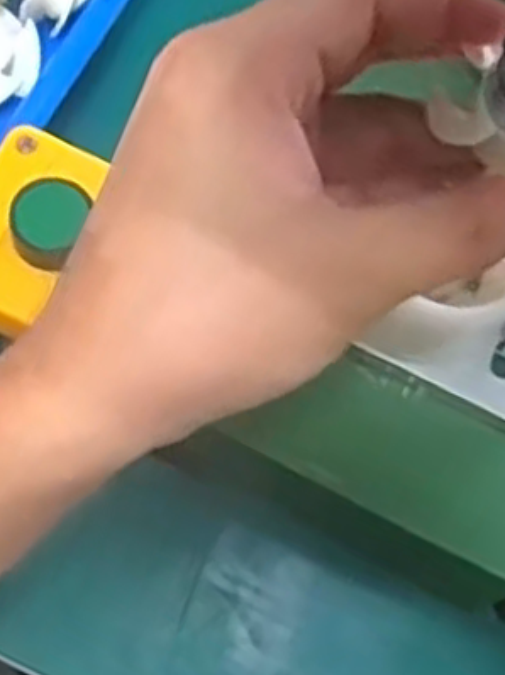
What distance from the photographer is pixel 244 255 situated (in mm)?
232

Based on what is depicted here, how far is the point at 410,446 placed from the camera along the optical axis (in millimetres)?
346

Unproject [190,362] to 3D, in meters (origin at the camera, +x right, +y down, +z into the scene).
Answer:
(-0.014, 0.006, 0.235)

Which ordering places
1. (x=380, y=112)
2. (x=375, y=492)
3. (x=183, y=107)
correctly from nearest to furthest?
(x=183, y=107) < (x=380, y=112) < (x=375, y=492)

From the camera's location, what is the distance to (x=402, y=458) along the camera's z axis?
1.130 feet

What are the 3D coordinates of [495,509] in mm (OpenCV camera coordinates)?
(78, 56, 342)

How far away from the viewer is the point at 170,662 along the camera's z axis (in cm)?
36.7

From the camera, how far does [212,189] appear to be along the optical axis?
0.756 feet

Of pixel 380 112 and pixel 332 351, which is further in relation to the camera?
pixel 380 112

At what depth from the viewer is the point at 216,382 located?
9.35 inches

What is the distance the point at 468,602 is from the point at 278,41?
0.771ft

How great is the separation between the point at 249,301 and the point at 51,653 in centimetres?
18.6

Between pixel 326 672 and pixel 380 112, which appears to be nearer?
pixel 380 112

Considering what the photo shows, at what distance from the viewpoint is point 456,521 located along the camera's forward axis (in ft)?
1.117

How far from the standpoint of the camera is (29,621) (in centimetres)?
36.2

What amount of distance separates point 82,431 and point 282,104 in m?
0.083

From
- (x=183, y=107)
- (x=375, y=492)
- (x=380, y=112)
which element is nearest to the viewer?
(x=183, y=107)

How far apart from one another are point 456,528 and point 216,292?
148mm

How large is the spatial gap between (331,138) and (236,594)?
0.582 ft

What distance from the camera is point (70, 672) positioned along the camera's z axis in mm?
357

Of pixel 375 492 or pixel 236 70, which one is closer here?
pixel 236 70

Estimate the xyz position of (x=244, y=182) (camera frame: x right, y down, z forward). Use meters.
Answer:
(-0.002, -0.032, 0.231)
